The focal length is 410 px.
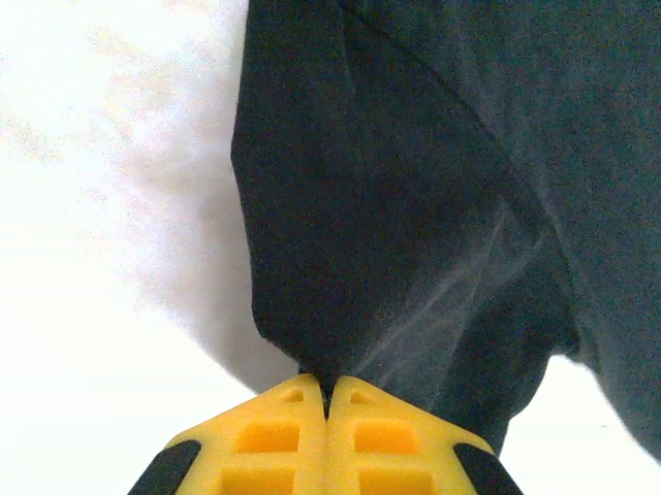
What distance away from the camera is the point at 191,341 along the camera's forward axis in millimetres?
146

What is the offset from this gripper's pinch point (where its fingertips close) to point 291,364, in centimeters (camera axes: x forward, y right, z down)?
(6.6, -1.3, 1.1)

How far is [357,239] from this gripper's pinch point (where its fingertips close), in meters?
0.07

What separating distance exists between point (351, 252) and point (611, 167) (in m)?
0.15

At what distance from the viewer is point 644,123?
0.636 feet

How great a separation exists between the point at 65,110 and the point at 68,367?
0.08 meters

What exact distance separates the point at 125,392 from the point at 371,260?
0.10m

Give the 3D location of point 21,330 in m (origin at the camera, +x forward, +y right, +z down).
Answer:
(0.128, -0.097, 0.025)

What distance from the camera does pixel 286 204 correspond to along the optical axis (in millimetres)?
145

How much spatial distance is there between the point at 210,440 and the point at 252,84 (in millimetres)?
114

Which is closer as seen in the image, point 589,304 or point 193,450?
point 193,450

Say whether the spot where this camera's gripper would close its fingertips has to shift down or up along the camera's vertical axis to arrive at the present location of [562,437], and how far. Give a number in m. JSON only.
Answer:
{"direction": "down", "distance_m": 0.068}

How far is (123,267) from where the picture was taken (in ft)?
0.44

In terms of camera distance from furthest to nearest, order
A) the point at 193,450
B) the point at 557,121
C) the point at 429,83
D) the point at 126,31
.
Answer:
the point at 557,121 > the point at 429,83 > the point at 126,31 > the point at 193,450

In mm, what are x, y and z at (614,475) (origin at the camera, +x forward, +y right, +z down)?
(241, 174, 135)

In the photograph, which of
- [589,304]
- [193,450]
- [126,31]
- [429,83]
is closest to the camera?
[193,450]

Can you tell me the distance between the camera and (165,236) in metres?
0.14

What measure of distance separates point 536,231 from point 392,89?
0.326 ft

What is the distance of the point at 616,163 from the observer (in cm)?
20.0

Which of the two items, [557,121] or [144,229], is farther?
[557,121]

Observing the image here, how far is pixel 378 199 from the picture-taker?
0.16m

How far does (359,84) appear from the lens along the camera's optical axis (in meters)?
0.15

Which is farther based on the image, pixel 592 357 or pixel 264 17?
pixel 592 357

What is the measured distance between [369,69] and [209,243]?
8.8 cm

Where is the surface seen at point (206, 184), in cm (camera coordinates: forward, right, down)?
(14.0, -4.0, -2.3)

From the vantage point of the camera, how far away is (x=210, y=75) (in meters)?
0.14

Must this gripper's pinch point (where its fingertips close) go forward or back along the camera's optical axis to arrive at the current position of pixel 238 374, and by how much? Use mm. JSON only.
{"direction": "forward", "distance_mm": 60}
